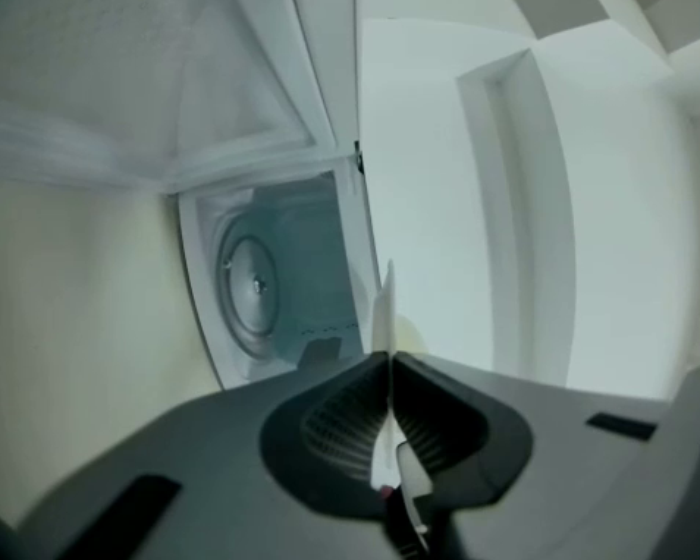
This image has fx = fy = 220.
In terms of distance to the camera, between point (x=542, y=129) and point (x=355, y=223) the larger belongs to point (x=542, y=129).
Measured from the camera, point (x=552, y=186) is 14 inches away.
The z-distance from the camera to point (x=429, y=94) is 17 inches.
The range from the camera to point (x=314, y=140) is 7 inches.
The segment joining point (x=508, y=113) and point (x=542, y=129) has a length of 6 inches.
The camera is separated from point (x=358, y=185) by 9 inches.
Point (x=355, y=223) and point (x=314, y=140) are 4 inches apart.
